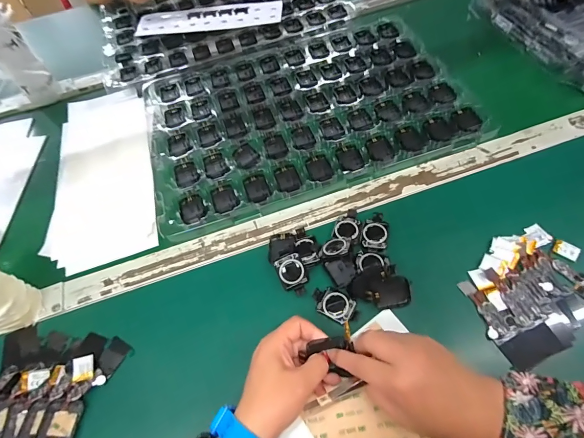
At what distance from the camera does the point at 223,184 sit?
495 mm

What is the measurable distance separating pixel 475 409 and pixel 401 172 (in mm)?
297

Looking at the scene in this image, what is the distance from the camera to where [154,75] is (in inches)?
25.26

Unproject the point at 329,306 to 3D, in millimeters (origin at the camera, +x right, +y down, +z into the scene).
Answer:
(42, 97, 389)

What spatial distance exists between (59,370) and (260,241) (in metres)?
0.260

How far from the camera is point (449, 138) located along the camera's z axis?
49.2 cm

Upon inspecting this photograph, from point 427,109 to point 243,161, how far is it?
0.960 ft

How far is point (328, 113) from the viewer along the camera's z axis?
21.42 inches

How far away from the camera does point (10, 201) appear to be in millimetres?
533

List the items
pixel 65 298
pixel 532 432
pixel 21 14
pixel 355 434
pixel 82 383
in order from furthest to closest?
pixel 21 14
pixel 65 298
pixel 82 383
pixel 355 434
pixel 532 432

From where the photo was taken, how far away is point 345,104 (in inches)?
21.73

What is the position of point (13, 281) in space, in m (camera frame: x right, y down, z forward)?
(-0.318, 0.071, 0.405)

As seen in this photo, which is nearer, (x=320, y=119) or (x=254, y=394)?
(x=254, y=394)

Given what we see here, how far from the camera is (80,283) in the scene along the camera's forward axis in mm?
445

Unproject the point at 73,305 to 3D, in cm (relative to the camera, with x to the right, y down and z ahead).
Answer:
(-26.8, 10.5, 43.4)

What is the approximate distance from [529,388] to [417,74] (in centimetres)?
47.6

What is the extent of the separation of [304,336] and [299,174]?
0.228m

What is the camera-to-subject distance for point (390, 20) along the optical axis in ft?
2.169

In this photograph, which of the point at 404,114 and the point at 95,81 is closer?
the point at 404,114

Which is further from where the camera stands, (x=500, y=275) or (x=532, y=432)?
(x=500, y=275)

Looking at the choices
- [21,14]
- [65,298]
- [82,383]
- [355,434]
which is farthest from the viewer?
[21,14]

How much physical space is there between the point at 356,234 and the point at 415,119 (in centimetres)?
21.8

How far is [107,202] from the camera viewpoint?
0.526 m
